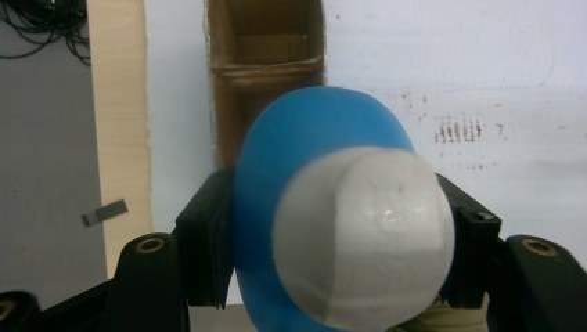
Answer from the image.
**Question:** Tell me the distance between the camera and pixel x=97, y=253. I need it in m.
**Answer:** About 1.097 m from the camera.

**Question:** Is it more than 0.2 m from the camera to pixel x=503, y=108? (yes/no)
**Answer:** yes

**Question:** Could you work out the distance between pixel x=175, y=104 and pixel x=452, y=148 (m)?
**Answer:** That's roughly 0.413 m.

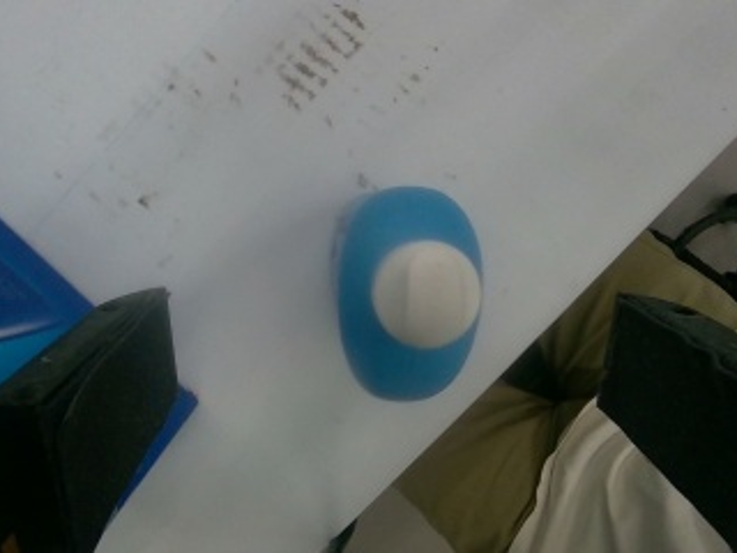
**Question:** Tell me the distance between the camera and pixel x=466, y=261. I need it in m.
**Answer:** About 0.148 m from the camera.

**Question:** Is it more than 0.1 m from the camera to pixel x=353, y=56? (yes/no)
**Answer:** yes

**Question:** Could you work out the distance between pixel x=236, y=116 and pixel x=466, y=261 (m)?
**Answer:** That's roughly 0.230 m.

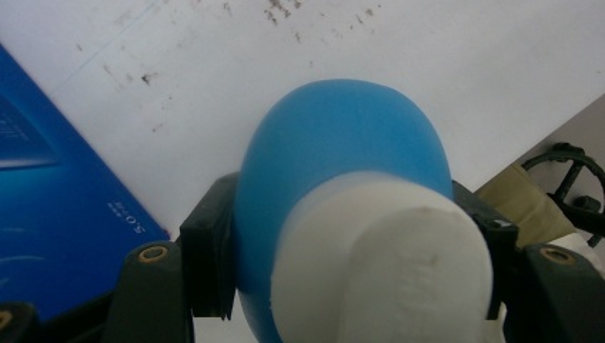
**Question:** Tell me the distance between the camera and pixel x=387, y=240. I need it in m.
**Answer:** About 0.057 m from the camera.

**Question:** Is it more than 0.11 m from the camera to pixel x=520, y=60? (yes/no)
**Answer:** yes

**Question:** Could you work out the distance between pixel x=520, y=60 and pixel x=147, y=72 (m)?
**Answer:** That's roughly 0.321 m.

